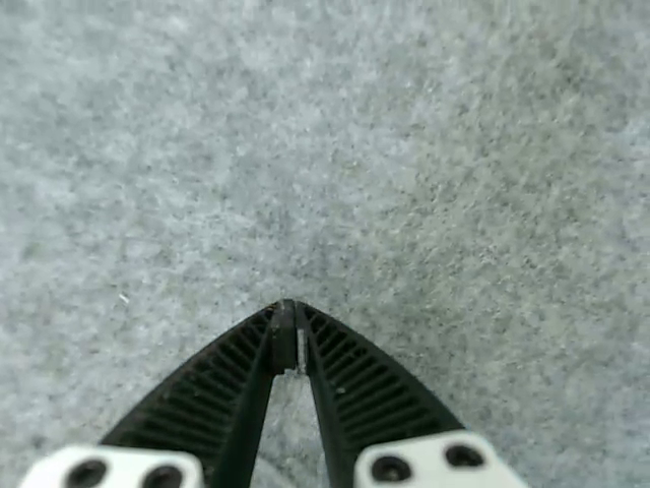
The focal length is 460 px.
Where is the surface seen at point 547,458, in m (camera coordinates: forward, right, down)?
(0.136, 0.069, 0.065)

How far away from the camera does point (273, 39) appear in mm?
108

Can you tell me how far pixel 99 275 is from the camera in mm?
116

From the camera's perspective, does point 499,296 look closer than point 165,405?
No

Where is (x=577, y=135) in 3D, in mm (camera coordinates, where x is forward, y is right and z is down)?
(119, 68, -26)

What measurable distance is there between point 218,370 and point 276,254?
0.034 m

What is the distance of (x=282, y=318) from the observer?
0.113 metres

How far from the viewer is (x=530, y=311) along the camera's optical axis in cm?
12.7

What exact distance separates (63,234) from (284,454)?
0.083 meters

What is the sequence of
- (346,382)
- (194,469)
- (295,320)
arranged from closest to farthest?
(194,469) → (346,382) → (295,320)

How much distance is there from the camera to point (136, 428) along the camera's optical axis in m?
0.082

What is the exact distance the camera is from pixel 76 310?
0.384ft

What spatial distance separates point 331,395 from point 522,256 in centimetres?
6.8

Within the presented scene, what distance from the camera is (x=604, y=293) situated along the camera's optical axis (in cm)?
12.8

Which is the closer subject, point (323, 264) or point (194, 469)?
point (194, 469)

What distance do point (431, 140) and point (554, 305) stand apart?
0.188 ft

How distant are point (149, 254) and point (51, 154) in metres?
0.032

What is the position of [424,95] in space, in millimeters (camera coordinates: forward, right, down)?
(114, 27, -35)

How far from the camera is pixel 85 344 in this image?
0.119m

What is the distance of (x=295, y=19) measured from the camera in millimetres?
108

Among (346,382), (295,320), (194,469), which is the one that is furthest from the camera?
(295,320)
